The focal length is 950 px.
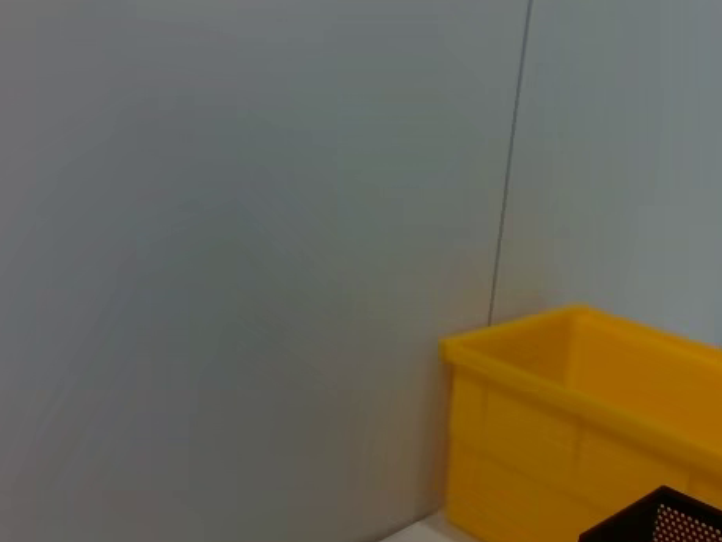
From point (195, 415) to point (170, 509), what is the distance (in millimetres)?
45

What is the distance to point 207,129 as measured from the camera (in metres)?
0.398

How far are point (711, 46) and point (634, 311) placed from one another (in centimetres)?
20.9

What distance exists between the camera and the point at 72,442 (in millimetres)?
387

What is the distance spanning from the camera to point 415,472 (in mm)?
579

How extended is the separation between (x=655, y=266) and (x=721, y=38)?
18.0 centimetres

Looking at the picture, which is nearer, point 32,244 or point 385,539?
point 32,244

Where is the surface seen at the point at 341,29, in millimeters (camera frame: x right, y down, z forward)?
(-9, -112, 441)

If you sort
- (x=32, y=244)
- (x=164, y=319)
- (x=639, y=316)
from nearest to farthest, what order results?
(x=32, y=244) < (x=164, y=319) < (x=639, y=316)

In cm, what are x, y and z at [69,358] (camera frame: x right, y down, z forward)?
(-11.5, 3.5, 37.6)

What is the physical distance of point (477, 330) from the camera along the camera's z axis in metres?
0.580

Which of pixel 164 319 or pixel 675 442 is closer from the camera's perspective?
pixel 164 319

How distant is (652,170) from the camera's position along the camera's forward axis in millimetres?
715

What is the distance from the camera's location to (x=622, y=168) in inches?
26.78

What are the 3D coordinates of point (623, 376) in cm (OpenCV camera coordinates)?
(16.8, 6.7, 62.1)

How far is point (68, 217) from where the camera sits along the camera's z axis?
0.359 m

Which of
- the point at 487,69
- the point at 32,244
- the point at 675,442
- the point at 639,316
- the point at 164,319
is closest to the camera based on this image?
the point at 32,244

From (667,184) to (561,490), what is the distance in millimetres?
315

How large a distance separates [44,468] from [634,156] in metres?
0.474

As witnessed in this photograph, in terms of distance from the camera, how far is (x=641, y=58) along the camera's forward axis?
2.170ft

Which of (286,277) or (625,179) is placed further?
(625,179)

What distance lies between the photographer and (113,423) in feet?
1.313
